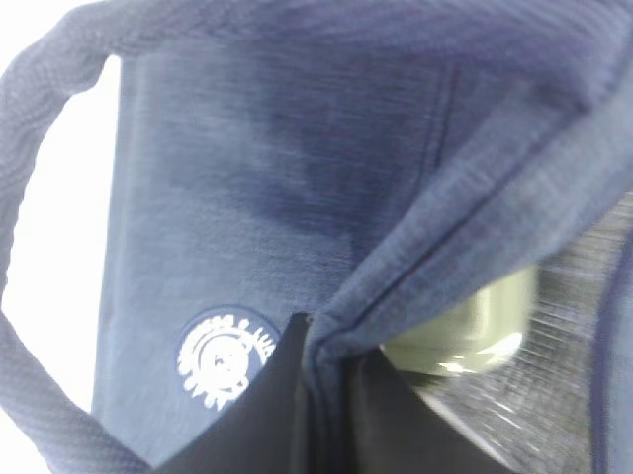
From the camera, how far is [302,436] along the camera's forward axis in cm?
7.2

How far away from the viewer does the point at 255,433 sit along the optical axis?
0.071 meters

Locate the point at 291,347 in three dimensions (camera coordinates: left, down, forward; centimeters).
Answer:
(0.5, 2.6, 9.8)

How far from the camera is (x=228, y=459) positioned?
0.063 metres

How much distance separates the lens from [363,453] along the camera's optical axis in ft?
0.217

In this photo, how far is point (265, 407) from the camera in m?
0.078

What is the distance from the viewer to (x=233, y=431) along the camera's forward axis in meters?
0.071

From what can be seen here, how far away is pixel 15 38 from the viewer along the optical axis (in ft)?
0.896

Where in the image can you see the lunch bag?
(298, 148)

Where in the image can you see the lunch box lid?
[475, 327]

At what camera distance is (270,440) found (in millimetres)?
69
